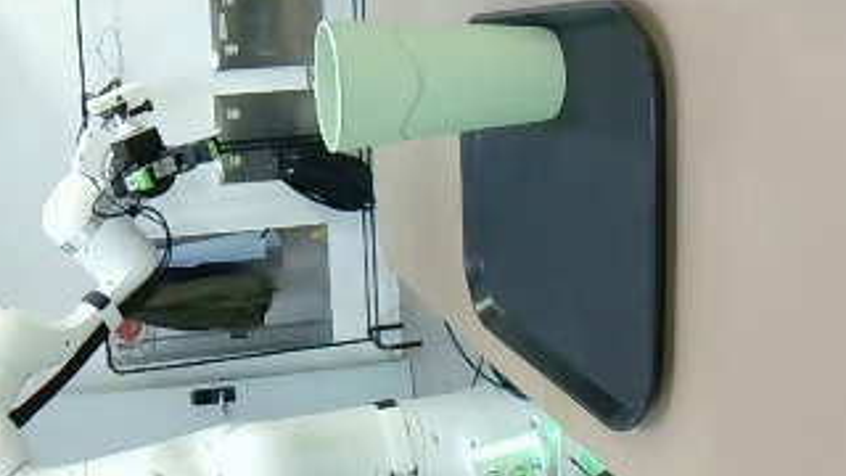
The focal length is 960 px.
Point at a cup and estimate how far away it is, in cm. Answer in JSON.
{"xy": [395, 85], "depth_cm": 58.9}
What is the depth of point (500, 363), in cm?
81.6
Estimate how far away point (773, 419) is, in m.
0.444
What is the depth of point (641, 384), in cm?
57.0
